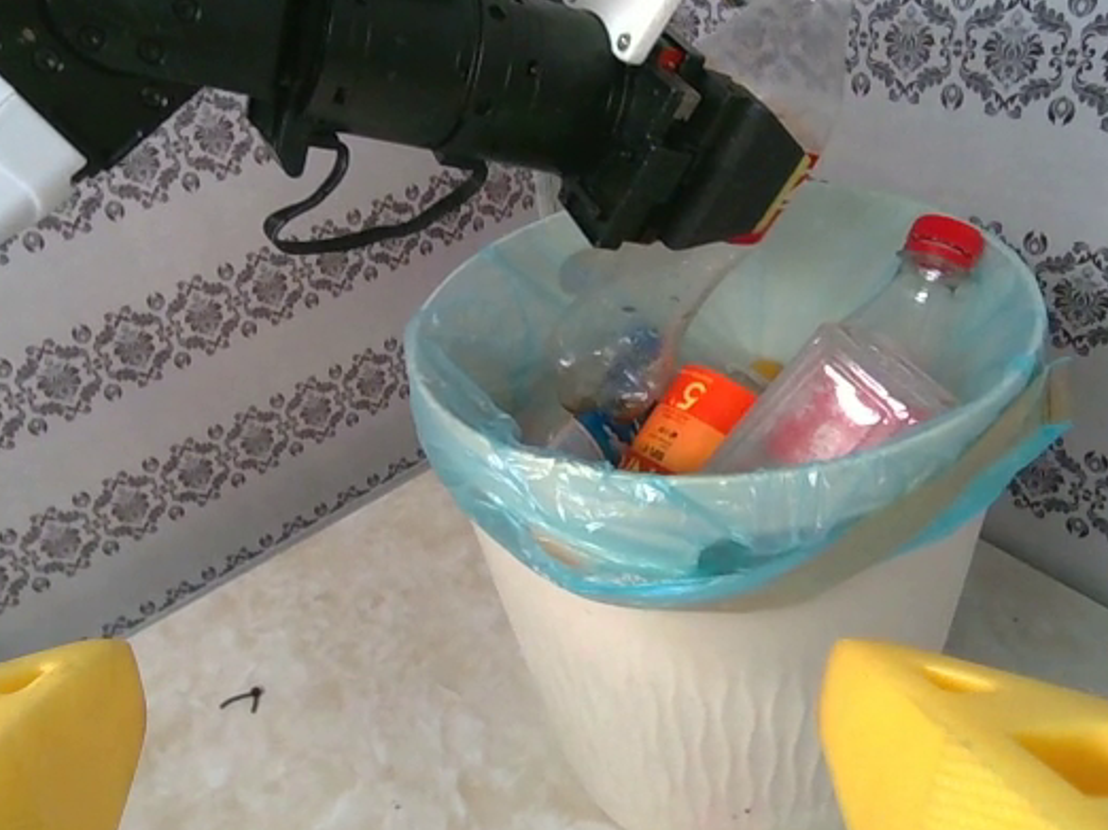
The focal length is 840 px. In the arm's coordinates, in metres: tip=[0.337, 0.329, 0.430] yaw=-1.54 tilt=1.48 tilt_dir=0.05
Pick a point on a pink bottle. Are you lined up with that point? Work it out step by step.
Pink bottle: at (847, 389)
Where the gripper would land if lowered vertically: below the image
Gap right in the image ≈ 0.121 m
Gap up in the image ≈ 0.202 m
Image right, in the arm's axes = (cos(yaw), sin(yaw)) = (cos(-1.54), sin(-1.54)) = (0.031, -1.000)
Image up, in the arm's axes = (-sin(yaw), cos(yaw)) = (1.000, 0.031)
Move = gap right × image right + gap up × image up = 0.121 × (0.031, -1.000) + 0.202 × (1.000, 0.031) = (0.206, -0.115) m
Target = tip + move = (0.337, 0.329) + (0.206, -0.115) = (0.543, 0.214) m
Length of the move = √(0.206² + (-0.115)²) = 0.236 m
Lined up (within 0.02 m)? 0.236 ≥ 0.02, so no
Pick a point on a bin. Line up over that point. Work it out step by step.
Bin: at (731, 699)
Where the gripper would land if lowered vertically: below the image
Gap right in the image ≈ 0.064 m
Gap up in the image ≈ 0.165 m
Image right, in the arm's axes = (cos(yaw), sin(yaw)) = (cos(-1.54), sin(-1.54)) = (0.031, -1.000)
Image up, in the arm's axes = (-sin(yaw), cos(yaw)) = (1.000, 0.031)
Move = gap right × image right + gap up × image up = 0.064 × (0.031, -1.000) + 0.165 × (1.000, 0.031) = (0.167, -0.059) m
Target = tip + move = (0.337, 0.329) + (0.167, -0.059) = (0.504, 0.270) m
Length of the move = √(0.167² + (-0.059)²) = 0.177 m
Lined up before the move (within 0.02 m)? 0.177 ≥ 0.02, so no
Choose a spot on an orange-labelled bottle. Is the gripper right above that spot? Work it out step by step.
Orange-labelled bottle: at (693, 423)
Where the gripper would land if lowered vertically: below the image
Gap right in the image ≈ 0.072 m
Gap up in the image ≈ 0.259 m
Image right, in the arm's axes = (cos(yaw), sin(yaw)) = (cos(-1.54), sin(-1.54)) = (0.031, -1.000)
Image up, in the arm's axes = (-sin(yaw), cos(yaw)) = (1.000, 0.031)
Move = gap right × image right + gap up × image up = 0.072 × (0.031, -1.000) + 0.259 × (1.000, 0.031) = (0.261, -0.064) m
Target = tip + move = (0.337, 0.329) + (0.261, -0.064) = (0.598, 0.265) m
Length of the move = √(0.261² + (-0.064)²) = 0.269 m
Lined up (within 0.02 m)? 0.269 ≥ 0.02, so no
